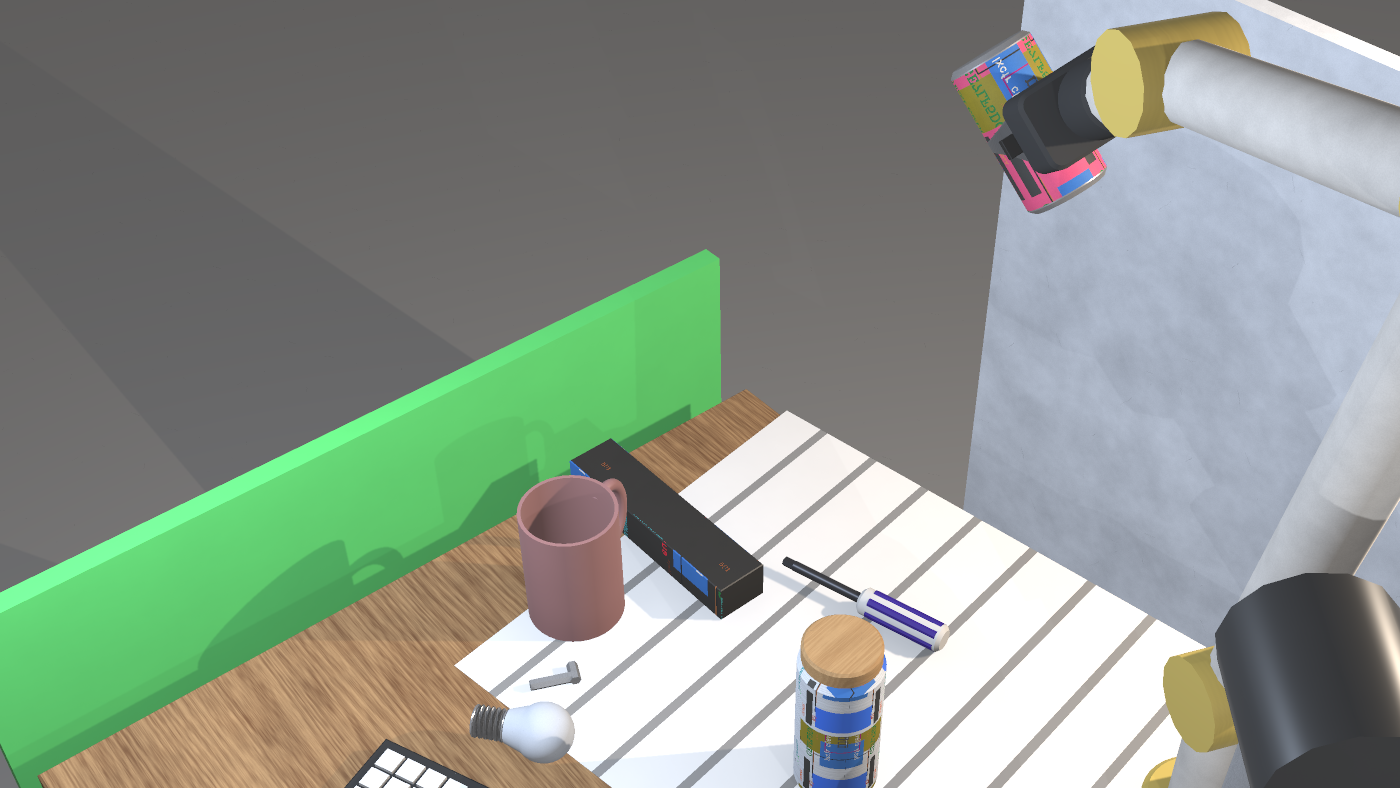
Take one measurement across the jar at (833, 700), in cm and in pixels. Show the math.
Physical span ≈ 6.1 cm
Endpoints: (795, 700), (883, 702)
Span in pixels = sqrt((883 - 795)^2 + (702 - 700)^2) = 88 px
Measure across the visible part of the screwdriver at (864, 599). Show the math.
Physical span ≈ 15.4 cm
Endpoints: (783, 559), (946, 641)
Span in pixels = sqrt((946 - 783)^2 + (641 - 559)^2) = 182 px
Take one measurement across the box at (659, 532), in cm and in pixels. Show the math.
Physical span ≈ 5.5 cm
Endpoints: (644, 551), (687, 502)
Span in pixels = sqrt((687 - 644)^2 + (551 - 502)^2) = 65 px
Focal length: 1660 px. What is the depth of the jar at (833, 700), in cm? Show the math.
Distance = focal length * physical span / span in pixels = 1660 * 6.1 / 88 = 115.1 cm
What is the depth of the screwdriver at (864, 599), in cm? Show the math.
Distance = focal length * physical span / span in pixels = 1660 * 15.4 / 182 = 140.5 cm
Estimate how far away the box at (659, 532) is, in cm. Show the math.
Distance = focal length * physical span / span in pixels = 1660 * 5.5 / 65 = 140.5 cm
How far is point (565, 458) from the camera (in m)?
1.540
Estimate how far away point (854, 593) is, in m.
1.352
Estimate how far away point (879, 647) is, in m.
1.138
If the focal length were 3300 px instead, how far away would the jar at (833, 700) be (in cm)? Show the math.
Distance = focal length * physical span / span in pixels = 3300 * 6.1 / 88 = 228.8 cm
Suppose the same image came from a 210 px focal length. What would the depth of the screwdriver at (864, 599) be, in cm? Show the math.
Distance = focal length * physical span / span in pixels = 210 * 15.4 / 182 = 17.8 cm
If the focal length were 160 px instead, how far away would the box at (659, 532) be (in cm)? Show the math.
Distance = focal length * physical span / span in pixels = 160 * 5.5 / 65 = 13.5 cm
